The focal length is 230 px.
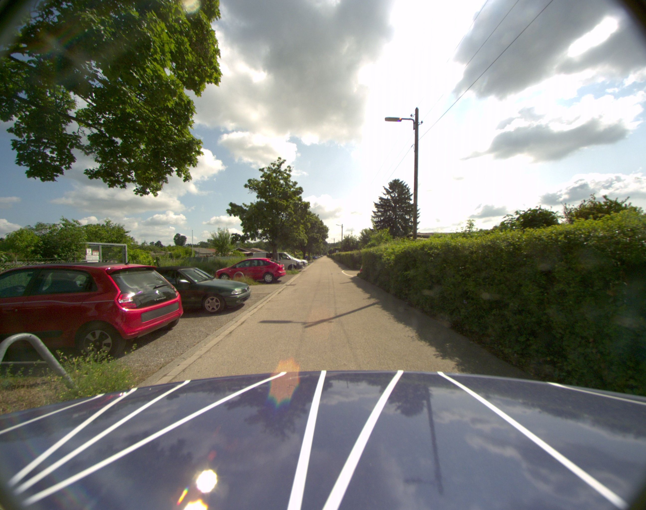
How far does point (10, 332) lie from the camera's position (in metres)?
3.40

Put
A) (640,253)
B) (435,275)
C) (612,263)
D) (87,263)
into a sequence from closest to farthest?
1. (640,253)
2. (612,263)
3. (435,275)
4. (87,263)

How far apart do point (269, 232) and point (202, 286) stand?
1306 centimetres

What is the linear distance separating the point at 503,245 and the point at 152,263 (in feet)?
56.9

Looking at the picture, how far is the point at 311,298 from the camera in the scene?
881 centimetres

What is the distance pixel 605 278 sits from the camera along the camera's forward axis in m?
2.15

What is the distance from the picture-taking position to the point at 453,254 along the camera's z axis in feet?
15.3

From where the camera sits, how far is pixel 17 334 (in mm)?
3389

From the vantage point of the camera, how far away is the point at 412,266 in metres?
6.68

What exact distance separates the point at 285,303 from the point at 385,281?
4271 millimetres

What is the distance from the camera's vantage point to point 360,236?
52.3m

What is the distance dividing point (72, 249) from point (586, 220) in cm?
1543

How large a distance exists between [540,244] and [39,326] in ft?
24.0

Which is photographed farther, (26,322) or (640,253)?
(26,322)

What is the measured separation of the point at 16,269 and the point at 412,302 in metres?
12.9

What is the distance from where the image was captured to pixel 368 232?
5046 centimetres

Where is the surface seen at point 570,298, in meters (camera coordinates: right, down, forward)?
(2.72, 0.45, 2.51)

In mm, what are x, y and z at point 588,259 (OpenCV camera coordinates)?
(2683, 17, 2304)

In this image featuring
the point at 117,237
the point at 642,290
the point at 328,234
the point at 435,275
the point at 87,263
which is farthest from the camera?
the point at 328,234

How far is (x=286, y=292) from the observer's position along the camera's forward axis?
1049cm

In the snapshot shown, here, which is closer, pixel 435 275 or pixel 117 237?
pixel 435 275

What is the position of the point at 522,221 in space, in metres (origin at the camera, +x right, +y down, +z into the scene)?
(3.68, -0.67, 4.21)

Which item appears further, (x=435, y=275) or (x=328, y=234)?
(x=328, y=234)
